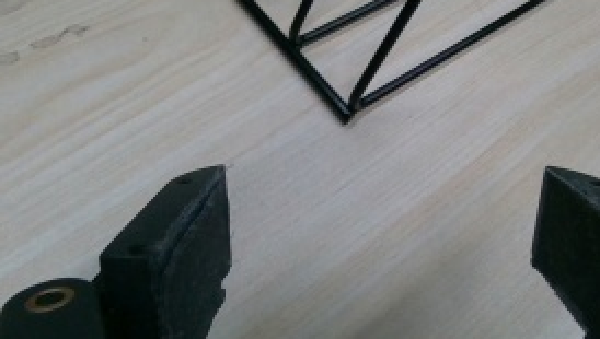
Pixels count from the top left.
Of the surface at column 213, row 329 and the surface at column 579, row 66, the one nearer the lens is the surface at column 213, row 329.
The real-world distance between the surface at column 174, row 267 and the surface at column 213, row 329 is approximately 6 cm.
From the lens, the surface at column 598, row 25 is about 18 cm away.
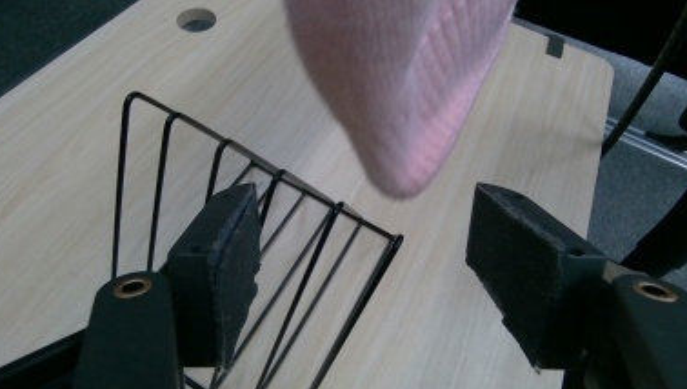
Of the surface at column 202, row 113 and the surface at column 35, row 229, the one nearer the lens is the surface at column 35, row 229.
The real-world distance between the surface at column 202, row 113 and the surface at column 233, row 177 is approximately 9 cm.
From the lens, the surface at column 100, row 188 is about 37 cm away.
